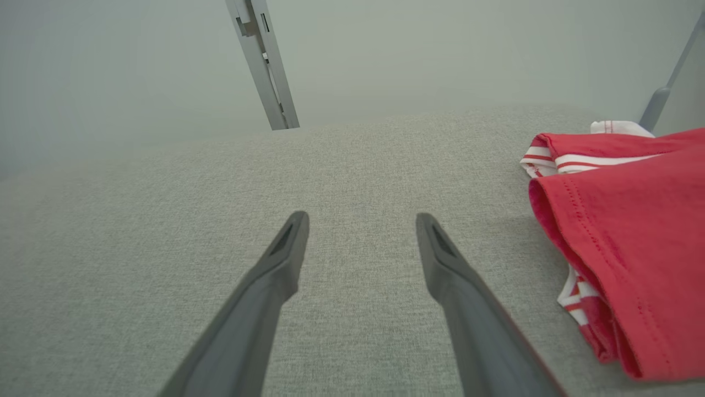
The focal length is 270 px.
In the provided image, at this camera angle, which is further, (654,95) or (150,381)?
(654,95)

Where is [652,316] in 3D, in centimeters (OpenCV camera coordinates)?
(13.7, 5.4, 11.6)

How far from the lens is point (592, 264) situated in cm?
13.6

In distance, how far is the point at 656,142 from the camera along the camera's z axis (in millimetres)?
195

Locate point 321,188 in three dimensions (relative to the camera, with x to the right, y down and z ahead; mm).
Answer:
(-29, -9, 260)

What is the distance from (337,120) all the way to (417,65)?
0.764 feet

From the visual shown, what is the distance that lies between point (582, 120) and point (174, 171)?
0.511 metres

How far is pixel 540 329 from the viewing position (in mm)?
147

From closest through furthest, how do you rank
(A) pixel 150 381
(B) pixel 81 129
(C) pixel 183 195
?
(A) pixel 150 381 → (C) pixel 183 195 → (B) pixel 81 129

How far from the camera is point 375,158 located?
29.1cm

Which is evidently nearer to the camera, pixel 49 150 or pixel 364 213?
pixel 364 213

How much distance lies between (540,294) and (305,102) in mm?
642

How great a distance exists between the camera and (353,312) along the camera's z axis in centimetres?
16.6

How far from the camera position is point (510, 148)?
281 millimetres

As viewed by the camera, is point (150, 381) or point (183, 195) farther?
point (183, 195)

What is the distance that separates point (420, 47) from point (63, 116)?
94.6 cm

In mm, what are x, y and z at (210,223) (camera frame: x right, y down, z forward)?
(-128, 23, 244)

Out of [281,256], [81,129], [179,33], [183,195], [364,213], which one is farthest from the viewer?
[81,129]

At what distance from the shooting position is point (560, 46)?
0.591 meters

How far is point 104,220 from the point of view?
0.277 meters

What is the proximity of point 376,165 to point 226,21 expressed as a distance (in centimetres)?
53.8

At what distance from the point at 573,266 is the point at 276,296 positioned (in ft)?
0.531

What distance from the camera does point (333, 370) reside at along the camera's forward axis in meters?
0.145
